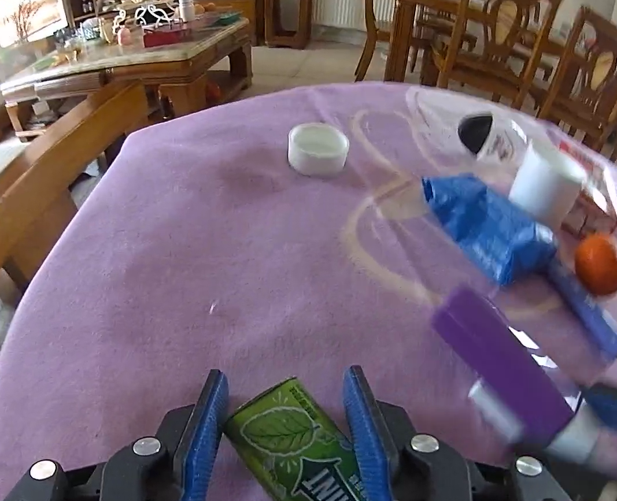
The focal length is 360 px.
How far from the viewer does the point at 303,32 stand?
2724 millimetres

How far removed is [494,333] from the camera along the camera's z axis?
0.113 metres

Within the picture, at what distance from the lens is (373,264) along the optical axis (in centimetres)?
16.6

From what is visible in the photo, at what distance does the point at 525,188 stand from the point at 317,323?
0.433ft

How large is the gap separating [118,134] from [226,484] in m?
0.850

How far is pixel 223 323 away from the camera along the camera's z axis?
14.1 cm

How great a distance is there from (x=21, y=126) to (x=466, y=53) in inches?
100.42

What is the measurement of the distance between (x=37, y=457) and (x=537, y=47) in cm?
187.7

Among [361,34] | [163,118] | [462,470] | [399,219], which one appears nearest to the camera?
[462,470]

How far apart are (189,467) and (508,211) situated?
0.169m

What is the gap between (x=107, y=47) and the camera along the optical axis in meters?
1.502

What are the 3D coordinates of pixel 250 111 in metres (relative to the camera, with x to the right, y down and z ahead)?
(-0.044, -0.111, 0.265)

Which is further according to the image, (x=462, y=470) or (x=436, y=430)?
(x=436, y=430)

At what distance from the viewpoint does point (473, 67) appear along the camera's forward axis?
1.399 m

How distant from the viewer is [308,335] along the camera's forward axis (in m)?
0.138

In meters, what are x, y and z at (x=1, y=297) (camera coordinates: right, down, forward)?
(-0.677, 0.081, 0.570)

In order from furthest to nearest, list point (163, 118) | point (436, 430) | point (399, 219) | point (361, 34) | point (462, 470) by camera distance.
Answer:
1. point (361, 34)
2. point (163, 118)
3. point (399, 219)
4. point (436, 430)
5. point (462, 470)

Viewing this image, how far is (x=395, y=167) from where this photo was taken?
0.740 feet

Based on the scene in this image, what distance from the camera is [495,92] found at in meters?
1.450

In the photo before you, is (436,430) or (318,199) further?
(318,199)

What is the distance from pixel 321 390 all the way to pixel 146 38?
182.7cm

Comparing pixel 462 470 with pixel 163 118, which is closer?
pixel 462 470

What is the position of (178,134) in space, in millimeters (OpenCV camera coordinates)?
(-94, -88, 242)
